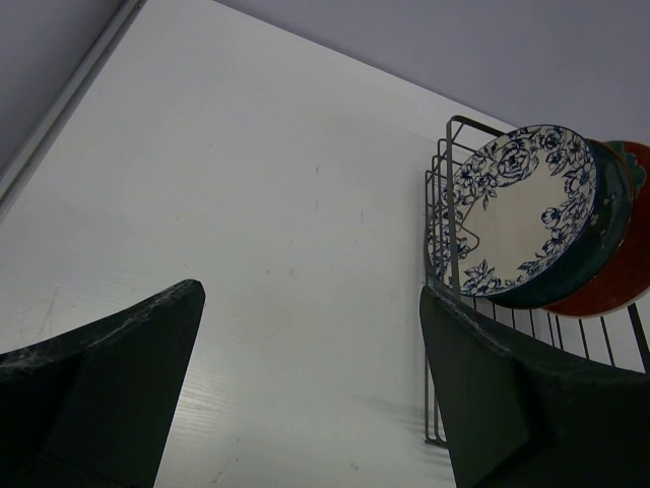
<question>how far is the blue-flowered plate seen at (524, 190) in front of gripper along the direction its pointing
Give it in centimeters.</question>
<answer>Approx. 25.7 centimeters.</answer>
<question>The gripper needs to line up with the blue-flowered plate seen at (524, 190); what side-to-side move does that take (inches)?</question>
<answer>9.1 inches right to line up with the blue-flowered plate seen at (524, 190).</answer>
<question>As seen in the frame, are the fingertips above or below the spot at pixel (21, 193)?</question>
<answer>The fingertips appear below the spot at pixel (21, 193) in the frame.</answer>
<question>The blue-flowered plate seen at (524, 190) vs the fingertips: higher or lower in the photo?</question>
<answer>The blue-flowered plate seen at (524, 190) is higher in the photo.</answer>
